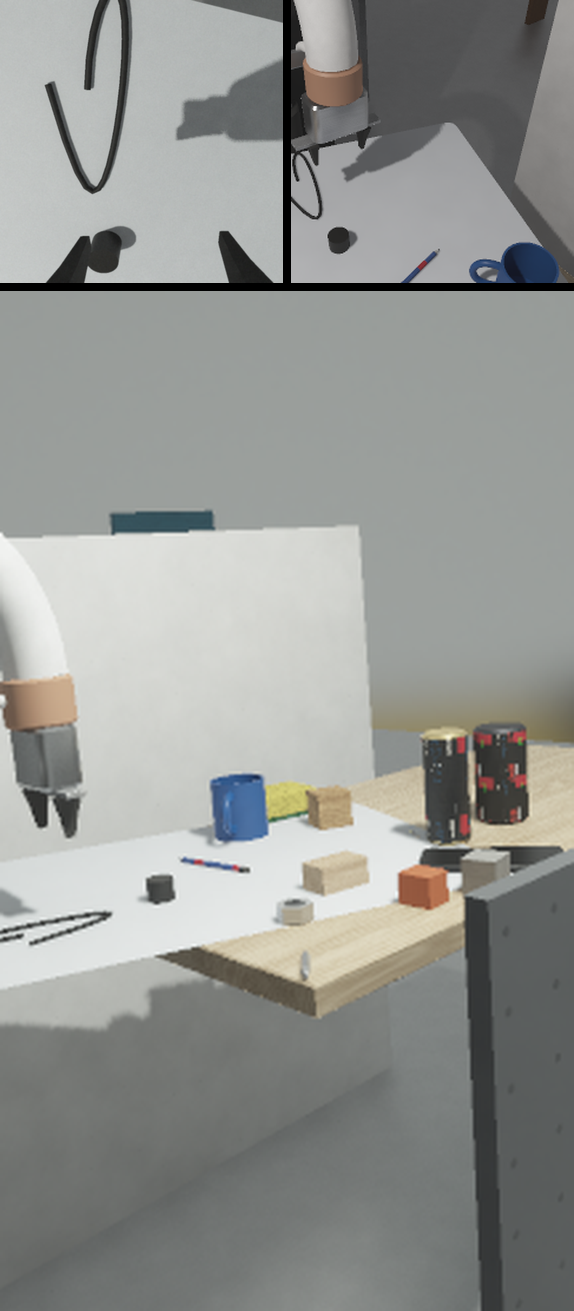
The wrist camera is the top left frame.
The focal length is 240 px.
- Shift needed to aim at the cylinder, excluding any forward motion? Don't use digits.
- Forty-three millimetres left and seventy-seven millimetres down
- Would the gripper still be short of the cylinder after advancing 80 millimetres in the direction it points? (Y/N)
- N
